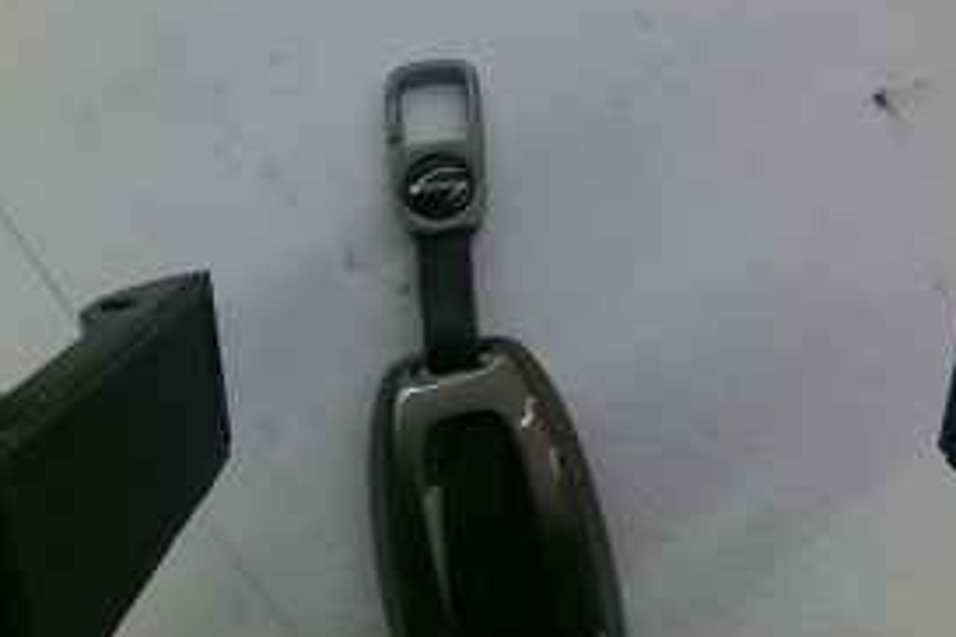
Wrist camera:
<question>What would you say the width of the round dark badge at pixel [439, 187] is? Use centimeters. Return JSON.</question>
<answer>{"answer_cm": 1.5}</answer>
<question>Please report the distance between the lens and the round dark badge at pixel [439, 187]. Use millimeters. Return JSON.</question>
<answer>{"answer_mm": 162}</answer>
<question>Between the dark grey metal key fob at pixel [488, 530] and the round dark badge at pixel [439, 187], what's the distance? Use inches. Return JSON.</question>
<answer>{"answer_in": 2.8}</answer>
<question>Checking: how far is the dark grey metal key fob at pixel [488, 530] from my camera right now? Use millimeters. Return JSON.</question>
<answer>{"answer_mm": 136}</answer>
